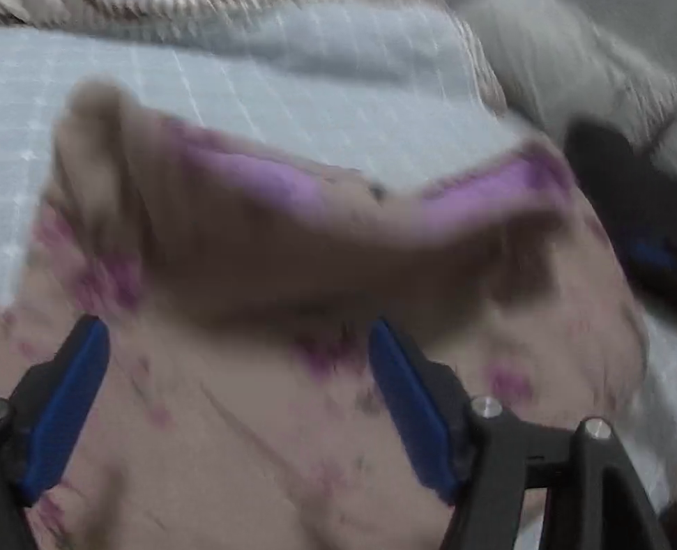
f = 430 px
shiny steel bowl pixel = not in the image
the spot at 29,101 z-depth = 39.2 cm
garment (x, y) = 255,437
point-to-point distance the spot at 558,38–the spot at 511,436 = 117.0 cm
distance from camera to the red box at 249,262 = red box not visible
